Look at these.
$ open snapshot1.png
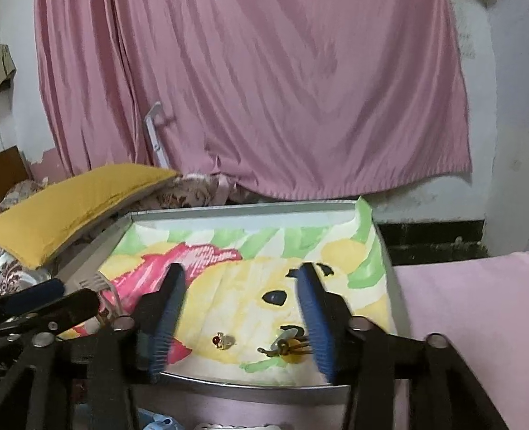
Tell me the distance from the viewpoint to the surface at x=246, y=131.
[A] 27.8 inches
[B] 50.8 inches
[B]
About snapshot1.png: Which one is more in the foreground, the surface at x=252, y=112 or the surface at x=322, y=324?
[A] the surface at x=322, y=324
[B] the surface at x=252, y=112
[A]
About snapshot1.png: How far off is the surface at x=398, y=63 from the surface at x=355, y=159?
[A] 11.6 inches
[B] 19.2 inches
[B]
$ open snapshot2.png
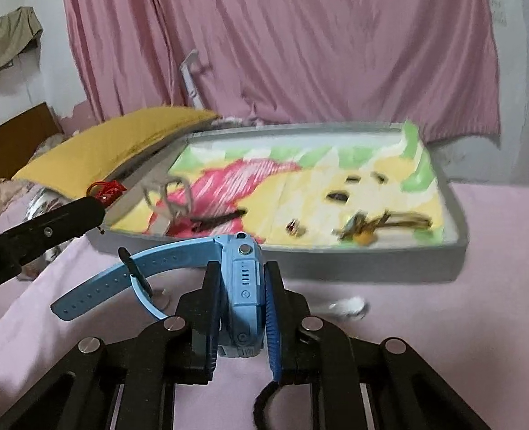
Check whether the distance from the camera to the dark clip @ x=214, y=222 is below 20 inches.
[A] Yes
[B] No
[A]
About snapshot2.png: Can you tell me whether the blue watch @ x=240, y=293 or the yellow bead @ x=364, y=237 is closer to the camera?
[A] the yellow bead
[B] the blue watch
[B]
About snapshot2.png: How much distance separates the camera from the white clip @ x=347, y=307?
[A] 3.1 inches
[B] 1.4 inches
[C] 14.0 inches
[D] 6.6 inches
[D]
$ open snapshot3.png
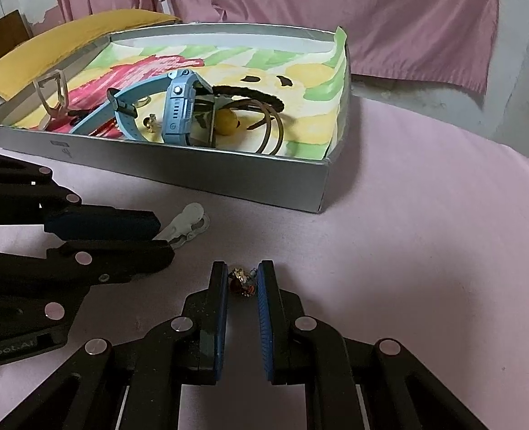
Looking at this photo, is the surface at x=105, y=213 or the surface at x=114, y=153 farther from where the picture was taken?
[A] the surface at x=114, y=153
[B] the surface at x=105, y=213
[A]
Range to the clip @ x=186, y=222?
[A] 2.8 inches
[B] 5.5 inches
[B]
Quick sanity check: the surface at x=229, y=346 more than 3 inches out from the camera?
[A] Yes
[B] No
[A]
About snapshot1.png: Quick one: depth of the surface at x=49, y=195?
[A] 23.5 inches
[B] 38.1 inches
[A]
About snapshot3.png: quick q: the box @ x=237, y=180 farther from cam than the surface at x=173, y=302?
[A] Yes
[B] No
[A]
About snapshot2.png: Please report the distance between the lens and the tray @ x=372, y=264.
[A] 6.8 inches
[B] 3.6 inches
[A]
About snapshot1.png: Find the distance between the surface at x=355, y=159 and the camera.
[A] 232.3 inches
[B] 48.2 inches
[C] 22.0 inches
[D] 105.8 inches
[B]
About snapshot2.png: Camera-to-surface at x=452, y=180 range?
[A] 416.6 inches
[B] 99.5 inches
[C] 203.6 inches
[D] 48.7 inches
[D]
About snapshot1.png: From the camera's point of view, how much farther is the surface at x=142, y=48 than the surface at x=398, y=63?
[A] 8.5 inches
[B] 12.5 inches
[A]
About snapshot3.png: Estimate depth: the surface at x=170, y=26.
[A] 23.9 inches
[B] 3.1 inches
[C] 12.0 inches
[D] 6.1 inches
[C]
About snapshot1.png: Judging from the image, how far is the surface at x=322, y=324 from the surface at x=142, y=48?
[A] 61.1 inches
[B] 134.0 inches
[A]
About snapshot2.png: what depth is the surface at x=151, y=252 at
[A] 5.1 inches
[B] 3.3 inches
[A]
